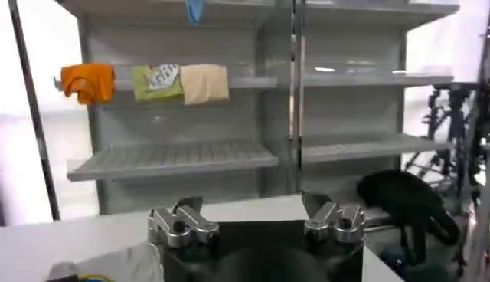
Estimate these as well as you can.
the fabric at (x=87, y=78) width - 19 cm
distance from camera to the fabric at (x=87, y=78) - 97 cm
